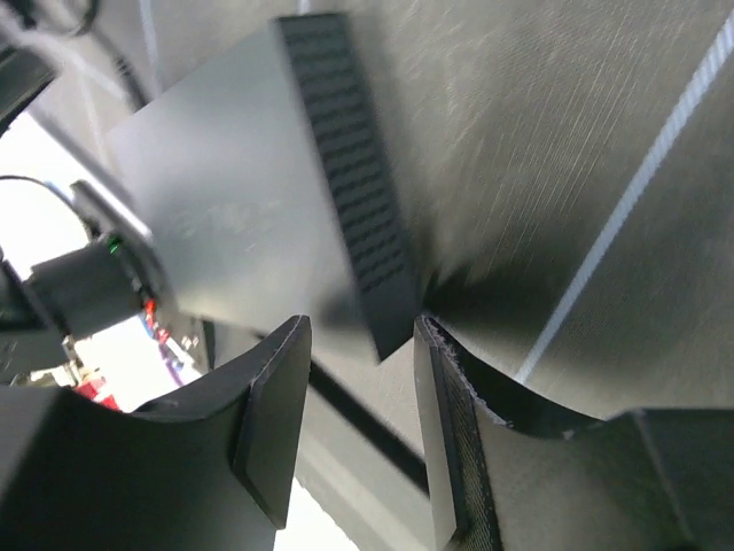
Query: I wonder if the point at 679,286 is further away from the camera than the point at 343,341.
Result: nope
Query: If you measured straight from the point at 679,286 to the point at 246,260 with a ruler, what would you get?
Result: 13.9 centimetres
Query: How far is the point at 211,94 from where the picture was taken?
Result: 14.1 centimetres
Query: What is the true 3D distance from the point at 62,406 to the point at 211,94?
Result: 12.8 centimetres
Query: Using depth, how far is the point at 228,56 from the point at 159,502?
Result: 11.8 centimetres
